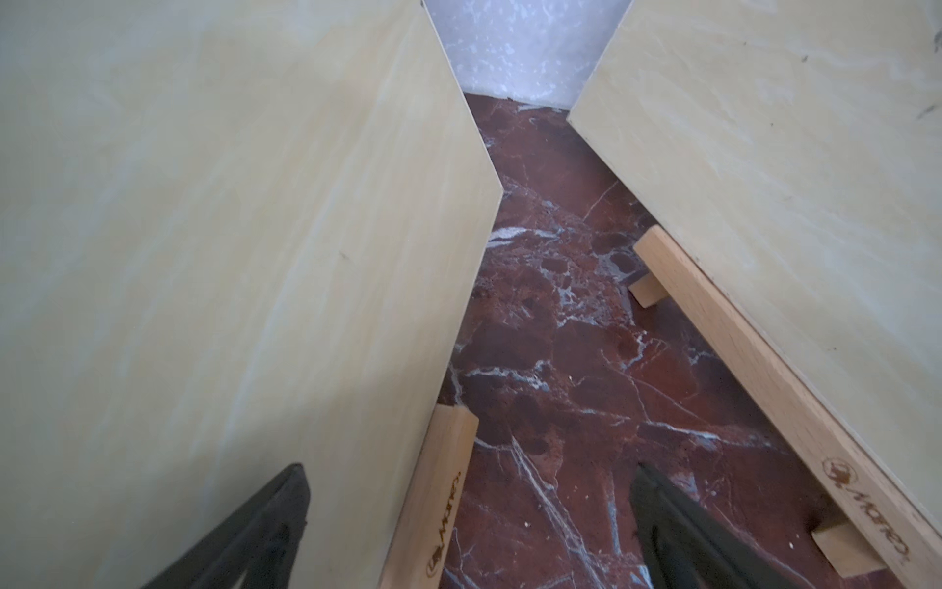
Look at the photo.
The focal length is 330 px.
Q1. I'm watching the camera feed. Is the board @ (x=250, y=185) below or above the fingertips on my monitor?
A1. Above.

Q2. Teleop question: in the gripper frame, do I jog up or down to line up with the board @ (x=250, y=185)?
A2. up

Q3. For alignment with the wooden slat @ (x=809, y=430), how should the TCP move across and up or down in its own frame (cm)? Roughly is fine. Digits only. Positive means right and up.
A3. 16, -3

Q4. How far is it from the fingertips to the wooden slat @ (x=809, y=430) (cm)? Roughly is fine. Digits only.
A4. 17

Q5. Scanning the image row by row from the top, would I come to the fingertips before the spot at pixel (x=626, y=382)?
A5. No.

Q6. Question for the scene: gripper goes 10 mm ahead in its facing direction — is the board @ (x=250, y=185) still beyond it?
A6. Yes.

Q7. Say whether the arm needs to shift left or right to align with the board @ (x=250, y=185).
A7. left

